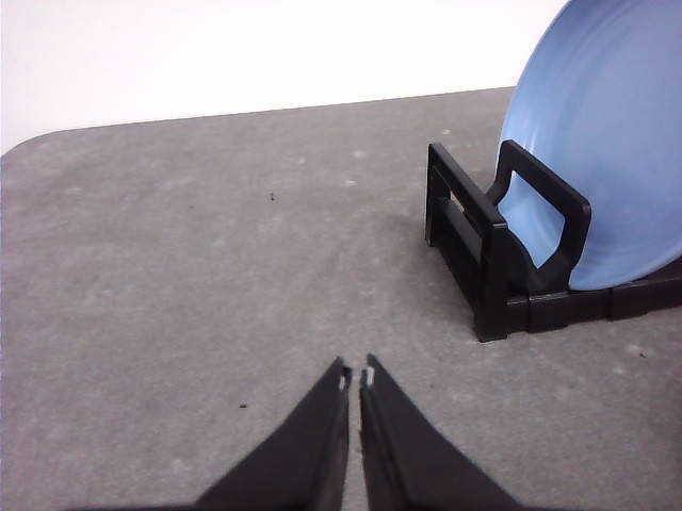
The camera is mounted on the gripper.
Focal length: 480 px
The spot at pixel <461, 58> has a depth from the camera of 0.682 m.
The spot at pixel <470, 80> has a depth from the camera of 0.700 m.
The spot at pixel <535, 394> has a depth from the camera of 0.252 m.
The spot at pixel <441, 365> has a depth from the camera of 0.272 m.
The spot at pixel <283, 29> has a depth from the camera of 0.642 m.
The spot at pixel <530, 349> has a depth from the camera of 0.278 m.
